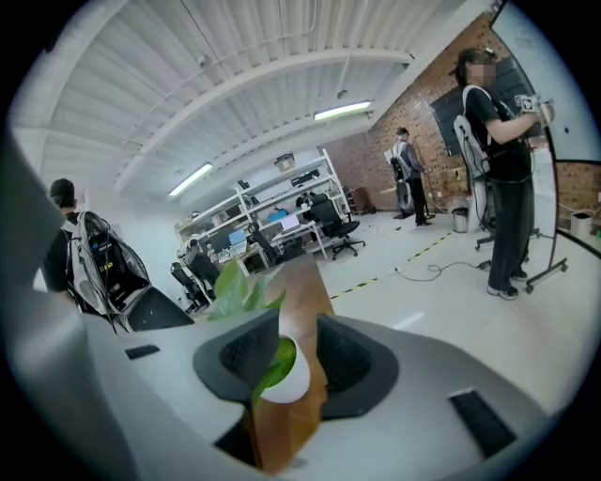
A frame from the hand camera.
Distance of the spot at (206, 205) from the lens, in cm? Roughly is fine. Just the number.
385
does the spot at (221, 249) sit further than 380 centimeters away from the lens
Nope.
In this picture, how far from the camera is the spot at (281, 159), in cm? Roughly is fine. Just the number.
266
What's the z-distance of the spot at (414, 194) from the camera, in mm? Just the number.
2085
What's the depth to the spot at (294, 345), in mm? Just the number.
187
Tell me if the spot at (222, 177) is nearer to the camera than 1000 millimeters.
Nope.
